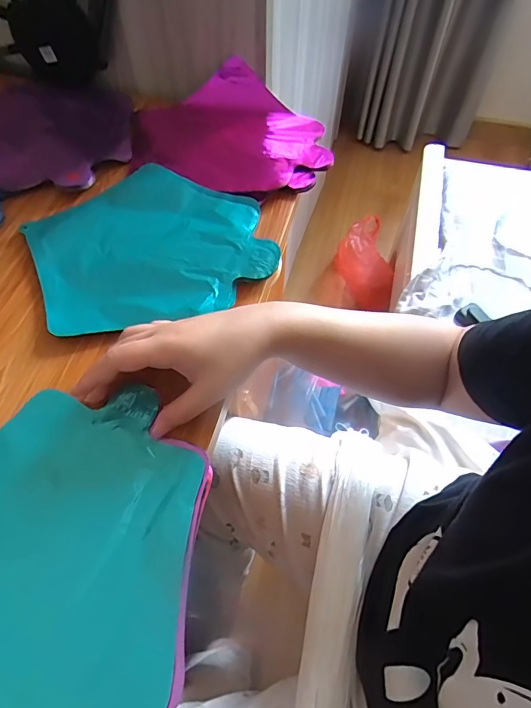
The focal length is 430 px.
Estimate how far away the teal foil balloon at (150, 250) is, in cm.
44.7
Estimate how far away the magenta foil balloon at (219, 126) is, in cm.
53.5
